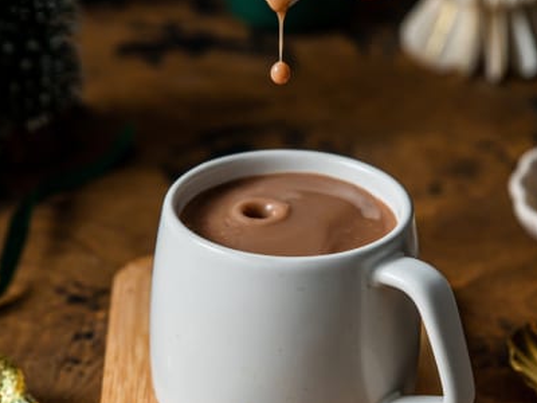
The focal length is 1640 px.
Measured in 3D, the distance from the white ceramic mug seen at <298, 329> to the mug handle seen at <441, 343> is 4.7 centimetres.
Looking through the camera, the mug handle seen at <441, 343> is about 54.4 centimetres away.
